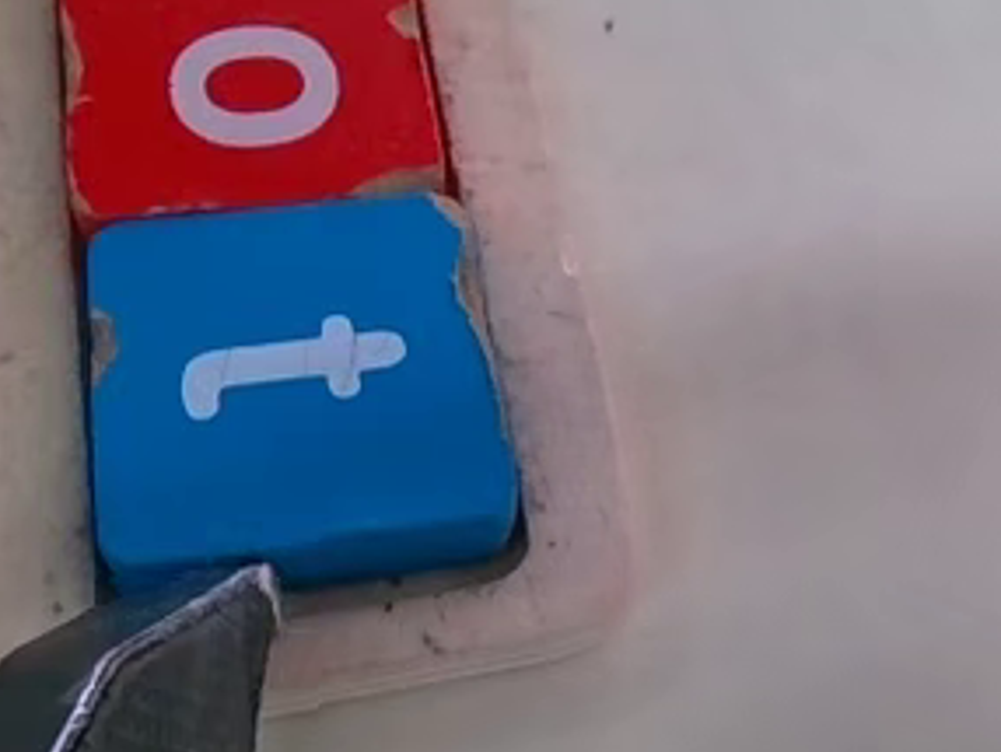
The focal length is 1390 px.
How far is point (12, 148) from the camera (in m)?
0.12
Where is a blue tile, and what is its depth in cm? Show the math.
Position in the image: (292, 414)
Edges: (92, 414), (490, 378)
Size in the image = sqrt((490 - 92)^2 + (414 - 378)^2) = 400 px
True size: about 3.0 cm
Depth = focal length * true size / size in the image = 1390 * 3.0 / 400 = 10.4 cm
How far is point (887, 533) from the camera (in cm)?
11.3
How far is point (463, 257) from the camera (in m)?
0.12
